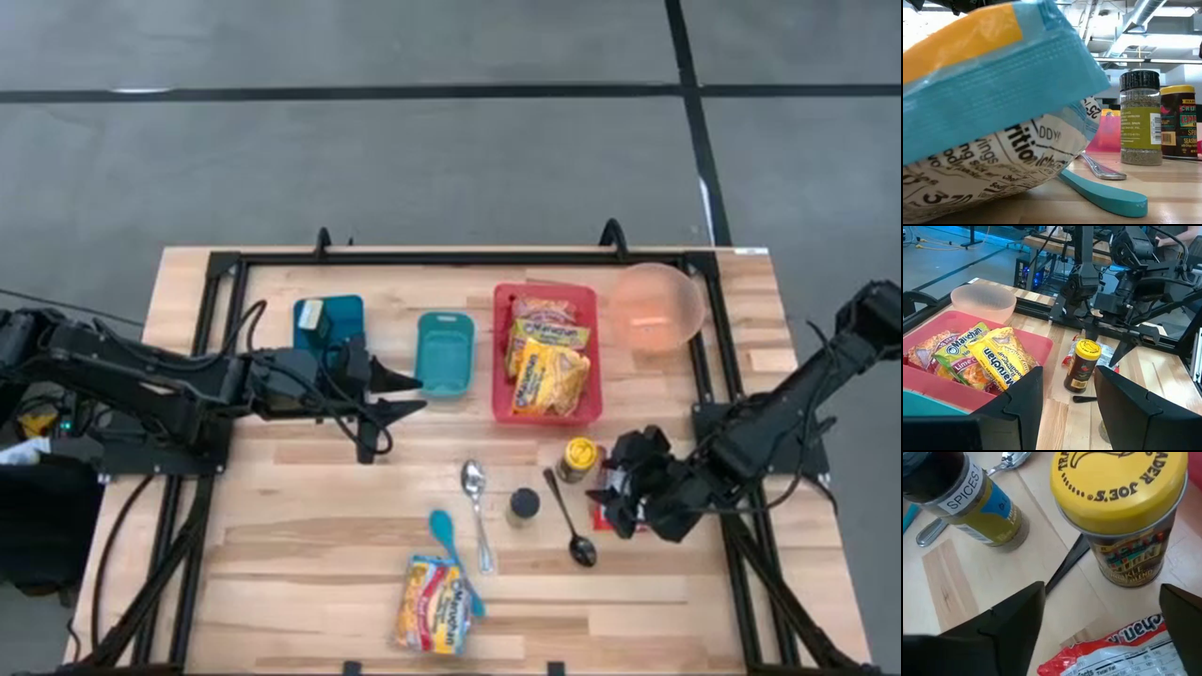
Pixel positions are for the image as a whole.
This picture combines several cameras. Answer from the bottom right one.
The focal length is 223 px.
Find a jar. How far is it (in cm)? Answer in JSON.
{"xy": [1127, 511], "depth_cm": 6.7}
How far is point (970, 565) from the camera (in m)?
0.209
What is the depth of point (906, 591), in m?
0.219
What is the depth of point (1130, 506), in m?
0.067
